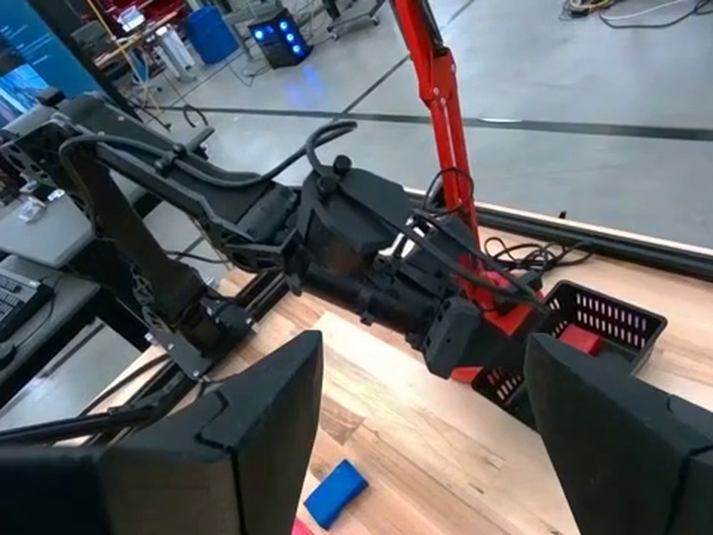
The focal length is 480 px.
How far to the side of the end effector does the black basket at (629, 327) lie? 9.1 inches right, more or less.
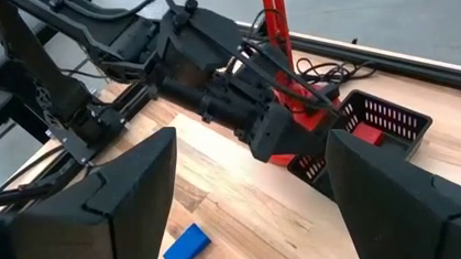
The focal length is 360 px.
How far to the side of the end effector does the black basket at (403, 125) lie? 9.1 inches right, more or less.
